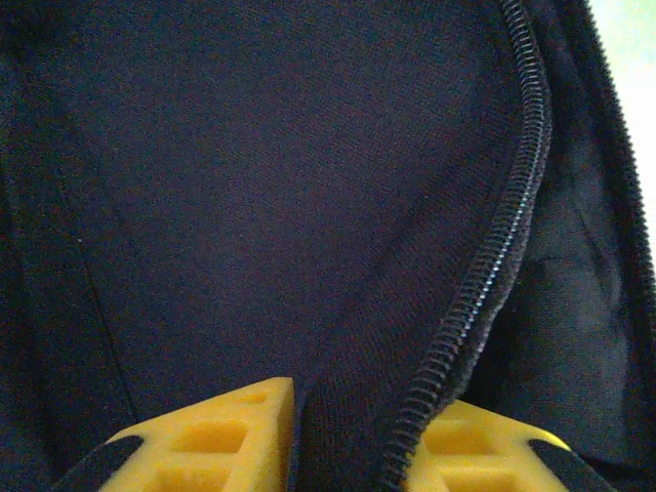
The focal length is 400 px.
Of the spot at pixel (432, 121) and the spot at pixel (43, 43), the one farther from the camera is the spot at pixel (43, 43).
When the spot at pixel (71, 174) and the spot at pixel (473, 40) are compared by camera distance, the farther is the spot at pixel (71, 174).
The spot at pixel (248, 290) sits 6 inches from the camera.
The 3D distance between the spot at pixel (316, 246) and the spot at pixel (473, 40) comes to 3 inches.
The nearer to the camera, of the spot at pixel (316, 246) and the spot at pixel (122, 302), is the spot at pixel (316, 246).
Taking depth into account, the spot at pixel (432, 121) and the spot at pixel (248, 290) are 3 inches apart.
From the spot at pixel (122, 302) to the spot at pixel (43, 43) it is 5 inches.
